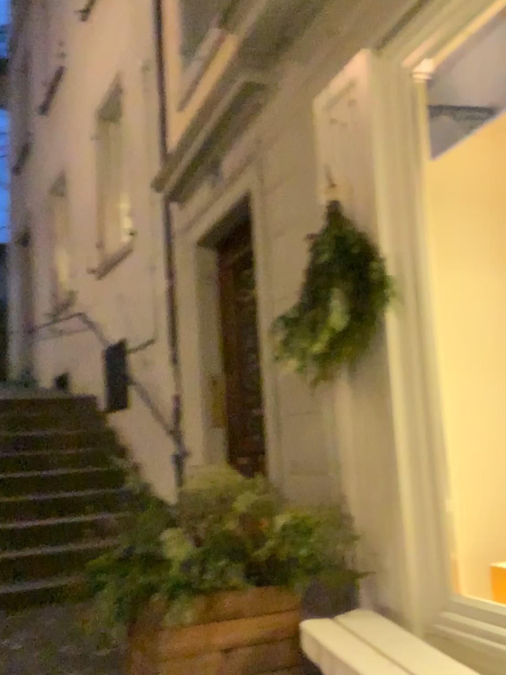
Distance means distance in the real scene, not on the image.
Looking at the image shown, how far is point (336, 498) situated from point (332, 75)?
1720mm

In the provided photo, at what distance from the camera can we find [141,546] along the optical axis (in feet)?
8.44

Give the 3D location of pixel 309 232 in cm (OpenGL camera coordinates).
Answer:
(24, 46, -319)

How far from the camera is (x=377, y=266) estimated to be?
257 cm

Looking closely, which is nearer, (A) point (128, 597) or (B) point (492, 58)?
(B) point (492, 58)

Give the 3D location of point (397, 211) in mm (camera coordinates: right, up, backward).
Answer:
(507, 439, -2559)

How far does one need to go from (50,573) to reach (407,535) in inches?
122

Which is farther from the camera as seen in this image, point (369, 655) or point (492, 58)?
point (492, 58)

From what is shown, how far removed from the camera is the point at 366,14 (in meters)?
2.70

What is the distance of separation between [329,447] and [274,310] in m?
0.78

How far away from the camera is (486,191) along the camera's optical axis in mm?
2697

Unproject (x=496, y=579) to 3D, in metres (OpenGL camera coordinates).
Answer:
(0.75, -0.75, -2.21)

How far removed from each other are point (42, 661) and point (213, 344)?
2108 millimetres

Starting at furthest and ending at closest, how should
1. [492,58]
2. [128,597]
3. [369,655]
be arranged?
[128,597] → [492,58] → [369,655]

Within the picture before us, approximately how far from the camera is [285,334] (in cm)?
263

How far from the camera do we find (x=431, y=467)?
7.92 feet

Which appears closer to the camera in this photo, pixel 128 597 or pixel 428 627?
pixel 428 627

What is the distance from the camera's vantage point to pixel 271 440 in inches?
141

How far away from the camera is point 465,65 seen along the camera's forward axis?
2.41 m

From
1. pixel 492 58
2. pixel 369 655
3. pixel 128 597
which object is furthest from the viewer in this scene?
pixel 128 597

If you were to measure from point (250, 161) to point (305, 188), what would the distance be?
776mm

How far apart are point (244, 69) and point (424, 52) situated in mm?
1239

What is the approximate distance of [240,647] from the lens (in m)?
2.48
